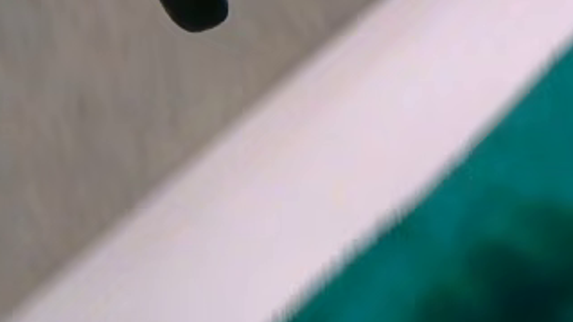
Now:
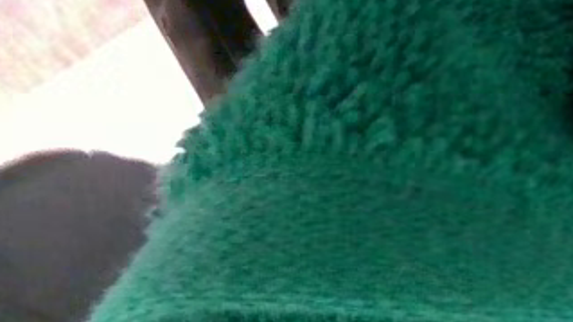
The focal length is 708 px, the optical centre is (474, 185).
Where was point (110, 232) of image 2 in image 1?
out of view
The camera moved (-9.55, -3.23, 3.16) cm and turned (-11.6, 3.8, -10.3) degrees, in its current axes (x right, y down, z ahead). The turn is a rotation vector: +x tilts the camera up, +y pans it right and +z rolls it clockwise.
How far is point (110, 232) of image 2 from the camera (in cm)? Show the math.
Match in image 1: out of view, so can't triangulate
Depth ≈ 28.7 cm
